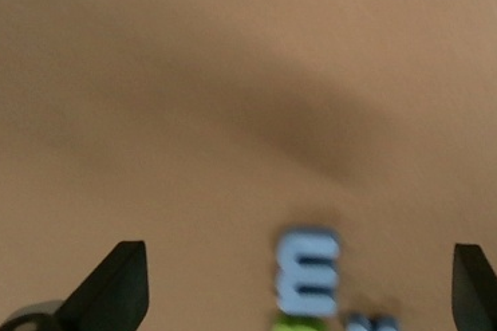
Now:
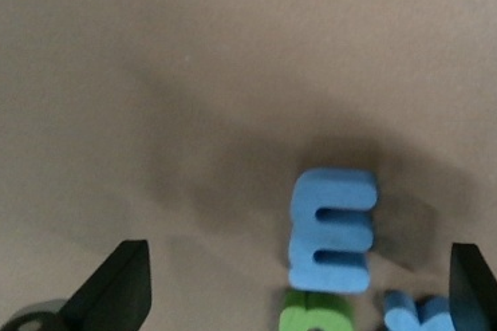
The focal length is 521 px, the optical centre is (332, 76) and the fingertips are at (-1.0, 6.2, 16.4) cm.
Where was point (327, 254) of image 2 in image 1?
[305, 289]
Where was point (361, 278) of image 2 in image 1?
[330, 305]
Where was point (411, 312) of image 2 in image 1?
[367, 328]
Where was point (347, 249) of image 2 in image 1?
[320, 286]
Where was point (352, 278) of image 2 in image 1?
[325, 305]
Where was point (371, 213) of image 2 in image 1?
[336, 260]
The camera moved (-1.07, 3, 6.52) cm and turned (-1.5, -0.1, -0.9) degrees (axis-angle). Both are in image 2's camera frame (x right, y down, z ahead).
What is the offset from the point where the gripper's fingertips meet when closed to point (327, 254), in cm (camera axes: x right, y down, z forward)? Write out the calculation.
In image 1: (305, 289)
Lens distortion: small
Corrected for the turn = (305, 289) rotated by (1.5, 0.1, 0.9) degrees = (303, 273)
Shift in x = 303 - 327 = -24 px
Pixels from centre = 303 - 332 = -29 px
Depth = (focal length * move right - pixels from centre * move ahead) / shift = (521 * (-1.07) - (-29) * 6.52) / (-24) = (-557.47 - (-189.08)) / (-24) = -368.39 / (-24) = 15.3 cm
Right of the camera = (x - centre x) * depth / focal length = (327 - 332) * 15.3 / 521 = -0.1 cm
Down from the camera = (y - centre y) * depth / focal length = (254 - 76) * 15.3 / 521 = 5.2 cm
From the fingertips = (right, down, depth) - fingertips = (-0.1, 5.2, 15.3) - (-1.0, 6.2, 16.4) = (0.9, -1.0, -1.1) cm
Between the fingers? maybe
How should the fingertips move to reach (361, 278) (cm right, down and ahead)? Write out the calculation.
In image 1: (330, 305)
Lens distortion: small
Corrected for the turn = (330, 305) rotated by (1.5, 0.1, 0.9) degrees = (327, 289)
Shift in x = 327 - 361 = -34 px
Pixels from centre = 327 - 332 = -5 px
Depth = (focal length * move right - pixels from centre * move ahead) / shift = (521 * (-1.07) - (-5) * 6.52) / (-34) = (-557.47 - (-32.6)) / (-34) = -524.87 / (-34) = 15.4 cm
Right of the camera = (x - centre x) * depth / focal length = (361 - 332) * 15.4 / 521 = 0.9 cm
Down from the camera = (y - centre y) * depth / focal length = (278 - 76) * 15.4 / 521 = 6.0 cm
From the fingertips = (right, down, depth) - fingertips = (0.9, 6.0, 15.4) - (-1.0, 6.2, 16.4) = (1.9, -0.2, -1.0) cm
Between the fingers? yes
